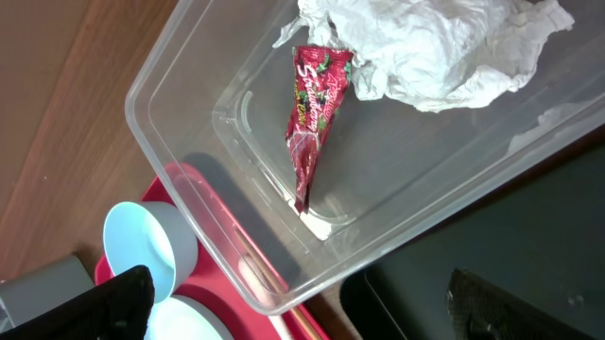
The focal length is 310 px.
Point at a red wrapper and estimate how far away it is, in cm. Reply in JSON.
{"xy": [322, 64], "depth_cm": 22.7}
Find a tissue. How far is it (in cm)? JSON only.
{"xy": [446, 51], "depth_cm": 15.2}
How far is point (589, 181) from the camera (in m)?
0.189
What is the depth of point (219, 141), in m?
0.312
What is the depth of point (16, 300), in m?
0.412
